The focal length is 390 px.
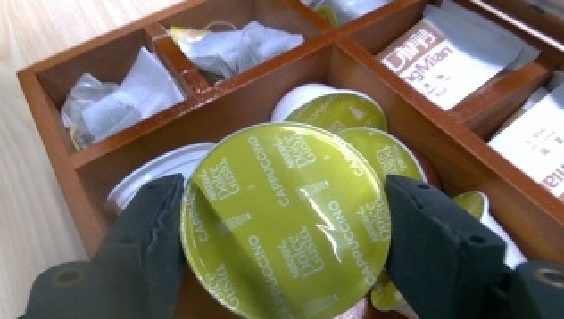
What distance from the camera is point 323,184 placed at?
0.299 ft

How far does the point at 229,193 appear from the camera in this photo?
0.294 ft

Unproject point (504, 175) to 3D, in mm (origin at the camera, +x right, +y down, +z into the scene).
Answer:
(72, 5, 132)

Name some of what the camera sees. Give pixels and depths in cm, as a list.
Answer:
- wooden box (54,79): 17.2 cm
- coffee capsule (284,223): 8.8 cm

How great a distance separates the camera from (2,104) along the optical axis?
226mm

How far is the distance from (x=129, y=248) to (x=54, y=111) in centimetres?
12.6

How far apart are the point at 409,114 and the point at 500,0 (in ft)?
0.23

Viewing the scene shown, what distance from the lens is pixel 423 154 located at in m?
0.16

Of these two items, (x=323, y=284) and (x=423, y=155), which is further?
(x=423, y=155)

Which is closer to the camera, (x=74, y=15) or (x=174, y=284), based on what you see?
(x=174, y=284)

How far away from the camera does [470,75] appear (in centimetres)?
17.6

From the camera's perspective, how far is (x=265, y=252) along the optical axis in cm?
8.6

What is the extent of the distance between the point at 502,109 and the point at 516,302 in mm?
114

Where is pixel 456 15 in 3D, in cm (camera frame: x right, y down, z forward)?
(7.9, -6.6, 18.8)

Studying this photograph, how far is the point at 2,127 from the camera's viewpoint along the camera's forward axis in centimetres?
21.5

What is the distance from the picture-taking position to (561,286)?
64mm

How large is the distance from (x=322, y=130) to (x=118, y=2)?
261 millimetres

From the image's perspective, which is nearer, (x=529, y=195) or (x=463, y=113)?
(x=529, y=195)
